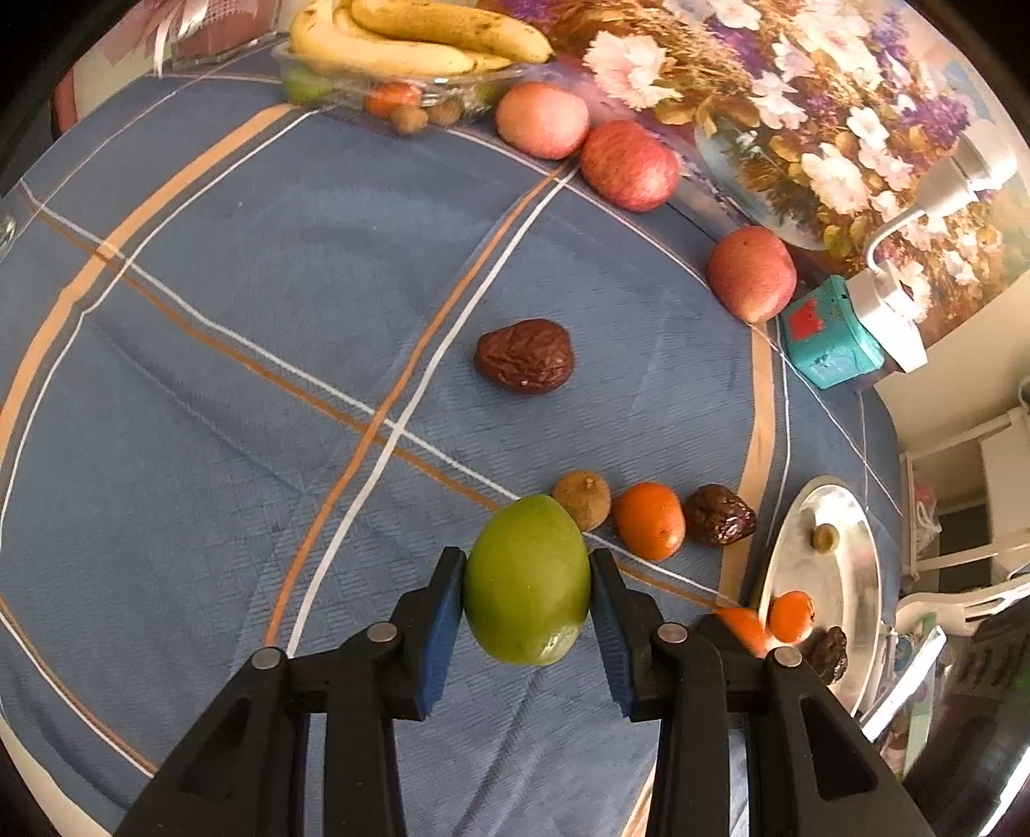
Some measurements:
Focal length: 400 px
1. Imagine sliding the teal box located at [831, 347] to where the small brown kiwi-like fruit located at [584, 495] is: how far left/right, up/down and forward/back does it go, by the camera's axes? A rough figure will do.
Left: 246 mm, then down: 110 mm, then back: 98 mm.
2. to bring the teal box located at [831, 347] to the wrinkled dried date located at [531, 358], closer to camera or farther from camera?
Closer.
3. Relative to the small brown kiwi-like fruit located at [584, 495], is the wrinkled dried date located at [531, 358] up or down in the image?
Up.
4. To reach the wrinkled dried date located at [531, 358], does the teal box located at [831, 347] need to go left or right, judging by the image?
Left.
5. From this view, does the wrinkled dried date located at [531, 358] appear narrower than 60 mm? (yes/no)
Yes.
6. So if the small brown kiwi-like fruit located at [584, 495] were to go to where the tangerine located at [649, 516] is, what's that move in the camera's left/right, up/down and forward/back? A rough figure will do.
Right: 29 mm, then down: 10 mm, then forward: 2 mm.
